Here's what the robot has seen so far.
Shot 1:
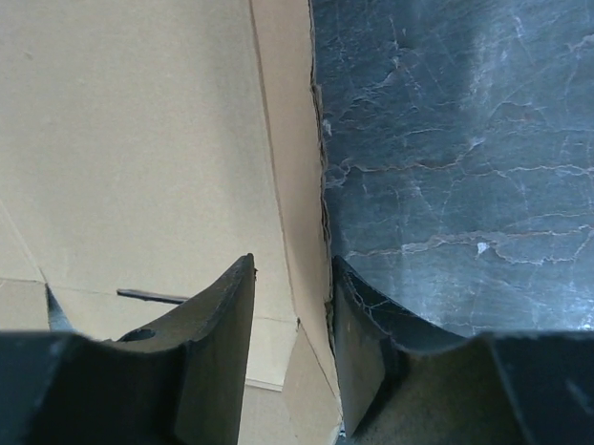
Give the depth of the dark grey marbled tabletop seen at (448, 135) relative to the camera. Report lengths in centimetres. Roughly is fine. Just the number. 13
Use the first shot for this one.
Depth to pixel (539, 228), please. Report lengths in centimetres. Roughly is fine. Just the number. 14
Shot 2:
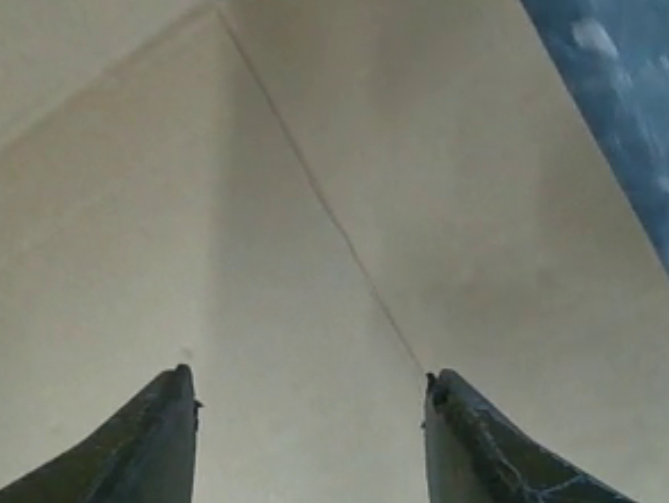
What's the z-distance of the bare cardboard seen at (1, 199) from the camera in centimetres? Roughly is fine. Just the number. 22
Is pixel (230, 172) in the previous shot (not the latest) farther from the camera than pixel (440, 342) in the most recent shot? Nope
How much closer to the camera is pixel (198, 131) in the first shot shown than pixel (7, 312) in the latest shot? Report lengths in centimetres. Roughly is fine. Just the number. 7
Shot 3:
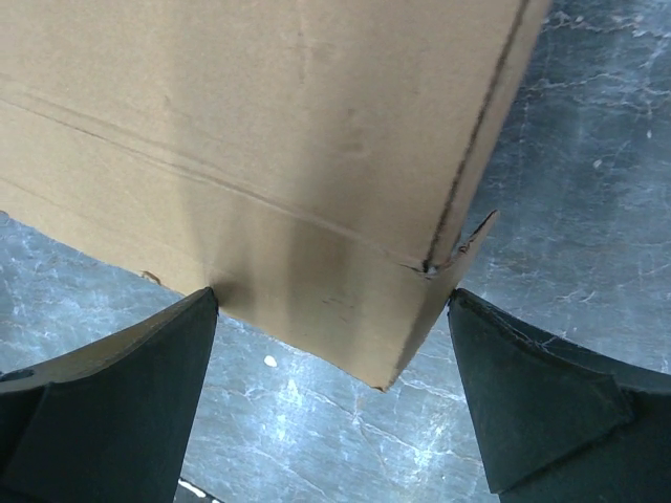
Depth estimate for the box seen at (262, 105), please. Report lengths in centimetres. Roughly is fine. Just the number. 10
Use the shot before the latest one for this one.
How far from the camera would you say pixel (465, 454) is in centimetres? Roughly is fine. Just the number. 11
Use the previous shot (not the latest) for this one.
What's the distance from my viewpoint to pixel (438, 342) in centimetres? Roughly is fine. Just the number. 19
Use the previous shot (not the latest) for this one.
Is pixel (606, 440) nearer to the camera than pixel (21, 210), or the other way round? pixel (606, 440)
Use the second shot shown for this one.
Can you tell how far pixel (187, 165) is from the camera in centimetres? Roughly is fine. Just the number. 20
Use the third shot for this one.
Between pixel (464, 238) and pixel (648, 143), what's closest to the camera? pixel (648, 143)
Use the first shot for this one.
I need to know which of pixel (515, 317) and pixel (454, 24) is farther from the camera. pixel (515, 317)
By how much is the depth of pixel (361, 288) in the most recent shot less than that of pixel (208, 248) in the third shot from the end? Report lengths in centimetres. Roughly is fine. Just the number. 7
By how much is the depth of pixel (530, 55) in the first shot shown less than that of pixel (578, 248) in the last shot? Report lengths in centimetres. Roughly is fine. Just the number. 4
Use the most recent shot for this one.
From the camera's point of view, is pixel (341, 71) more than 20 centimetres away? Nope
